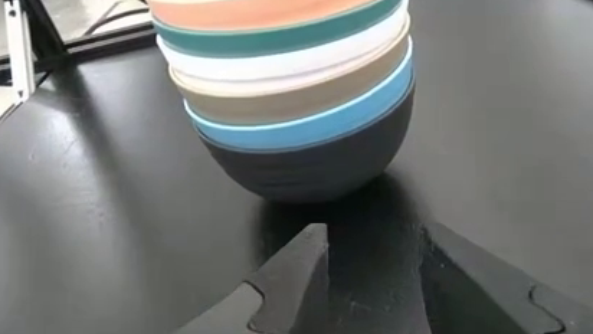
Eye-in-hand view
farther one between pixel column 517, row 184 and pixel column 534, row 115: pixel column 534, row 115
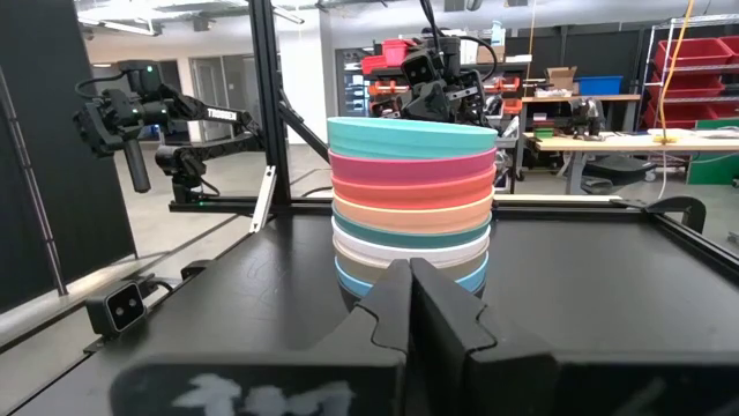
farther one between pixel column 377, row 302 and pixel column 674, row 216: pixel column 674, row 216
